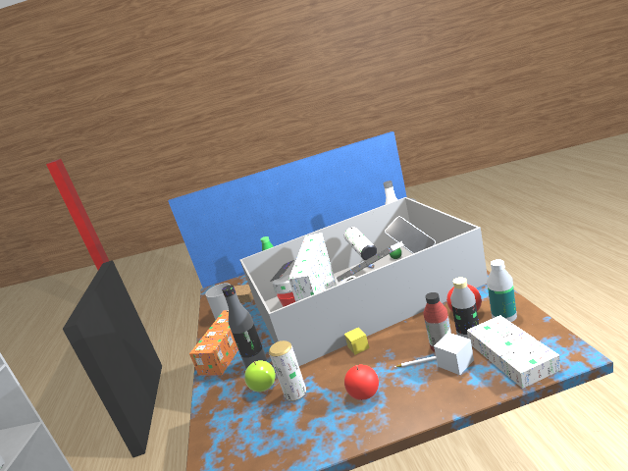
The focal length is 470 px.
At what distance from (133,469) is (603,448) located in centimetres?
190.1

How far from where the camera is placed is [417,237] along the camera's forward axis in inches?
54.68

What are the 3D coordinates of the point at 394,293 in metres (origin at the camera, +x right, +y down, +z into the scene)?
(0.209, 0.151, 1.204)

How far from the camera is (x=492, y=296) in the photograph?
110.7 cm

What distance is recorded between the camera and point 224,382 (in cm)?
119.3

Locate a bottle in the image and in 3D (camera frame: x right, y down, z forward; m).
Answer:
[501, 291], at (0.438, 0.131, 1.084)

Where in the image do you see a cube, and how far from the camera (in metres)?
[453, 353], 0.983 metres

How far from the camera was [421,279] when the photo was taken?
1218 mm

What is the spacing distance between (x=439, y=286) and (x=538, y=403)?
3.214ft

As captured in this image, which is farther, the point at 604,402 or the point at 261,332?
the point at 604,402

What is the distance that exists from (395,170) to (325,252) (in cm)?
61.2

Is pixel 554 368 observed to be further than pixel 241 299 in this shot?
No

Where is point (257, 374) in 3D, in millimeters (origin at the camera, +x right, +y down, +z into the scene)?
(-132, 325, 1088)

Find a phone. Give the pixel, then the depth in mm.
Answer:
[408,235], 1400 mm

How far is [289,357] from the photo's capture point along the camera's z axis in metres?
1.021

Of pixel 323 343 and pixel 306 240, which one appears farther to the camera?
pixel 306 240

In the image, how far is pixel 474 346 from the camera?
106.2cm

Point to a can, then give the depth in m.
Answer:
(360,243), 1.404 m

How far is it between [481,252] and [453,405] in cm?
47.4

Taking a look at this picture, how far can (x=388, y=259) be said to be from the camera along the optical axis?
1.574 meters

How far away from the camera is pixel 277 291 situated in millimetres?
1346
